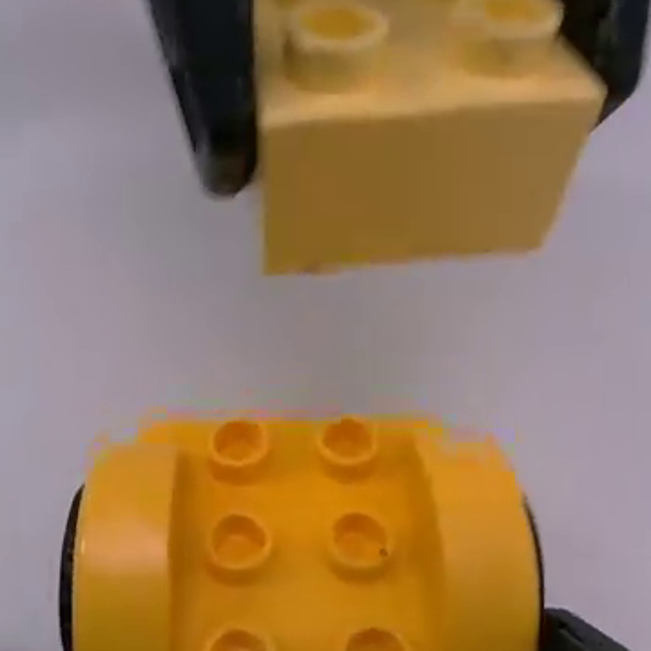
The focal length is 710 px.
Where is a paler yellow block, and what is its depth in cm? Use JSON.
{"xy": [428, 111], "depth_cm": 6.4}
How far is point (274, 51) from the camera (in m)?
0.07
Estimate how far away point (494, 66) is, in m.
0.07
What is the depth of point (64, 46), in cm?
25.2
